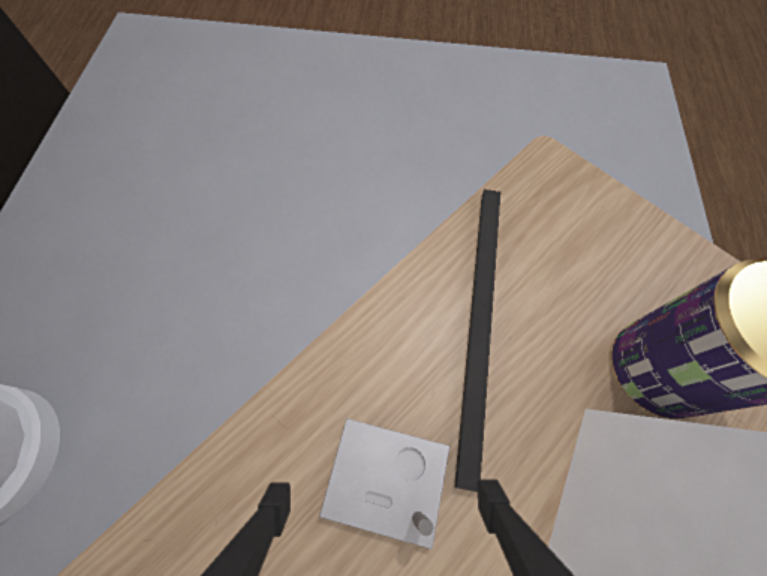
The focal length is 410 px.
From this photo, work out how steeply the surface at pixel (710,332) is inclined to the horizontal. roughly 90 degrees
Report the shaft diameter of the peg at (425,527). roughly 0.008 metres
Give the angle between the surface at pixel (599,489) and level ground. roughly 59 degrees
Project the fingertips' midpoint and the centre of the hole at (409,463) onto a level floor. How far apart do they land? roughly 0.023 metres
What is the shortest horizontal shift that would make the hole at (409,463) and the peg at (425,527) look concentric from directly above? roughly 0.032 metres
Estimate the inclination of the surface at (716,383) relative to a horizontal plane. roughly 90 degrees
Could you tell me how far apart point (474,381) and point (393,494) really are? roughly 0.093 metres
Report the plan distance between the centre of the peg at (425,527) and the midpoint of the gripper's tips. roughly 0.031 metres
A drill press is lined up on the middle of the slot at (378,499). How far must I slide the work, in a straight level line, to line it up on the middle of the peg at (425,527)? roughly 0.027 metres
